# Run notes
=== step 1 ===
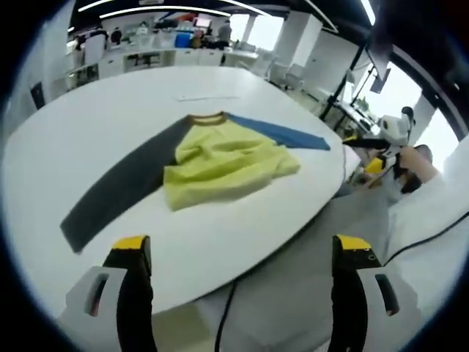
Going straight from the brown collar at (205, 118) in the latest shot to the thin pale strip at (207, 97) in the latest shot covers 185 mm.
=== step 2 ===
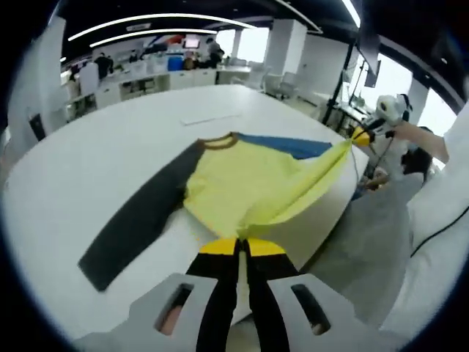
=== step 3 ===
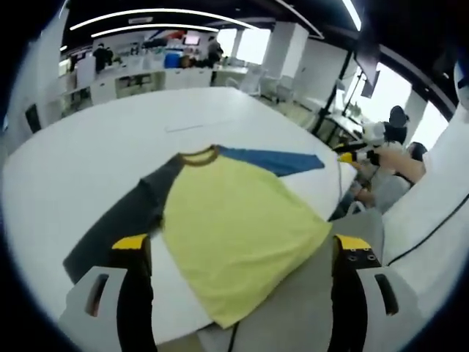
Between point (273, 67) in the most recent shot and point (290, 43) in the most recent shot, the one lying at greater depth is point (273, 67) in the most recent shot.
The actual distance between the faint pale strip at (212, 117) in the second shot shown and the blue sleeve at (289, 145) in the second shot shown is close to 331 mm.
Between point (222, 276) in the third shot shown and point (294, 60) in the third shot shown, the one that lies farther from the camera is point (294, 60) in the third shot shown.
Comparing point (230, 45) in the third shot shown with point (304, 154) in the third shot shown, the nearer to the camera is point (304, 154) in the third shot shown.
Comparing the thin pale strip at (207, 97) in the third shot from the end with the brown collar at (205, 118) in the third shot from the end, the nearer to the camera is the brown collar.
